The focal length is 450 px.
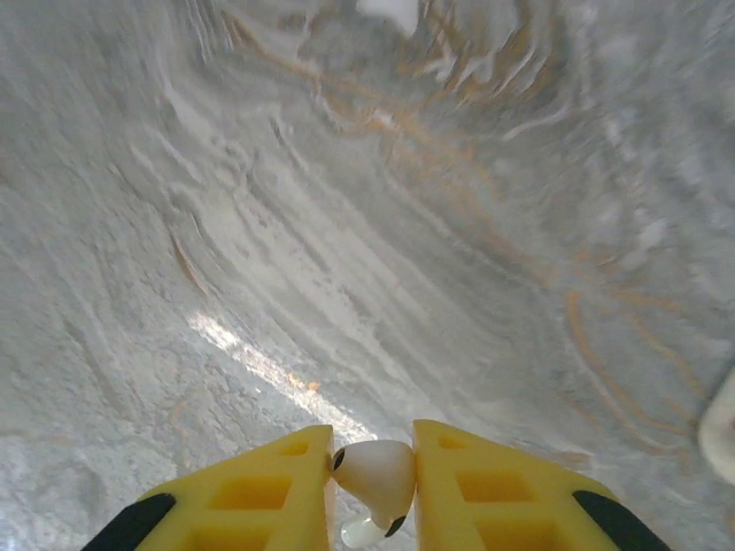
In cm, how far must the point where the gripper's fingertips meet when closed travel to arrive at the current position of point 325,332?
6.1

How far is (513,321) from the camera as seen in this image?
0.445 feet

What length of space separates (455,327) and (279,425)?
0.229 feet

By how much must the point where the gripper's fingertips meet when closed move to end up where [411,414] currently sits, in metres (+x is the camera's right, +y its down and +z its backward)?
(0.013, 0.009, -0.051)

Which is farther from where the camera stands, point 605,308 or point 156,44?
point 156,44

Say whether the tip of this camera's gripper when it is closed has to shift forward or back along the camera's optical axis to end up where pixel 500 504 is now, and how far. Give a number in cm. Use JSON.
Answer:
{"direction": "back", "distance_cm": 3.3}

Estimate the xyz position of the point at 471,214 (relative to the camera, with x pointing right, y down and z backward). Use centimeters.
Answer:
(3.1, -1.9, -13.7)

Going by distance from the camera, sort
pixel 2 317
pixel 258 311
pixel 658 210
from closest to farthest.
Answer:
pixel 658 210 → pixel 258 311 → pixel 2 317

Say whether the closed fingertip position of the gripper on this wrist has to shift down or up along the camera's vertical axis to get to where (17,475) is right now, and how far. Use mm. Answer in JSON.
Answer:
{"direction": "down", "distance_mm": 48}

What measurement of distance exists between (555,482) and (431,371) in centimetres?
7.8

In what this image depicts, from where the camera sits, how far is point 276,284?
15.3cm

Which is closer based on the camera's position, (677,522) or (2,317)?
(677,522)

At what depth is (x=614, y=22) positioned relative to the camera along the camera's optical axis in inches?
4.93

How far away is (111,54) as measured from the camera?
0.538 feet

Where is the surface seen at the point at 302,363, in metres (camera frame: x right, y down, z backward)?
(-0.023, 0.030, -0.152)

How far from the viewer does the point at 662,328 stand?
0.126 m

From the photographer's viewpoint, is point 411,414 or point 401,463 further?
point 411,414

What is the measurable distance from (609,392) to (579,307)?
2.6 centimetres

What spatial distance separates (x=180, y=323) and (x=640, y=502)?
0.522 ft

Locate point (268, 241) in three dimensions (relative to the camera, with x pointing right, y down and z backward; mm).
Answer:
(-34, -12, -153)

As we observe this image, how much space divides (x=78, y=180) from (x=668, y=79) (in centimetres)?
20.1

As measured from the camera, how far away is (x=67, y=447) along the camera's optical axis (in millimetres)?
178

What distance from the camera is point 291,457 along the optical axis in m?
0.076

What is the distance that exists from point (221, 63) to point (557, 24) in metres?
0.109

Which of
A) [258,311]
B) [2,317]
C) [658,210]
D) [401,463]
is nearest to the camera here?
[401,463]

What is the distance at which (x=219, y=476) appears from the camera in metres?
0.070

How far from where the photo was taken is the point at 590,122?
0.128m
